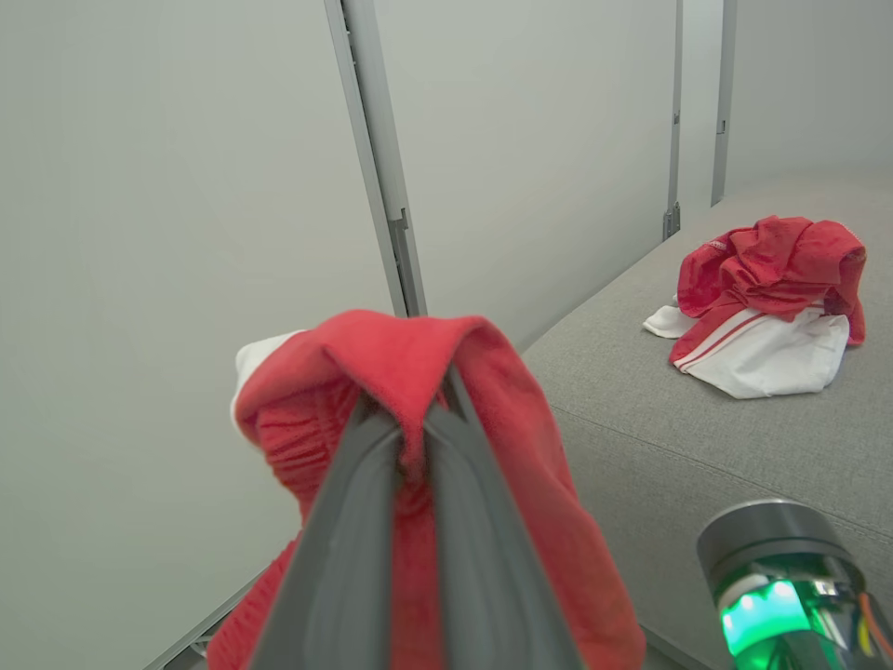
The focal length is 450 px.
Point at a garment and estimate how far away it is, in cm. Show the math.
Pixel: (764, 317)
Edge pixels: (753, 397), (755, 223)
Size in the image = sqrt((755 - 753)**2 + (397 - 223)**2) = 174 px
True size ~ 16.5 cm
Depth = focal length * true size / size in the image = 450 * 16.5 / 174 = 42.7 cm
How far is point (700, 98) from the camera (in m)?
1.349
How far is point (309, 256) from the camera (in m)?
0.630
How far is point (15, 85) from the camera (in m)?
0.389
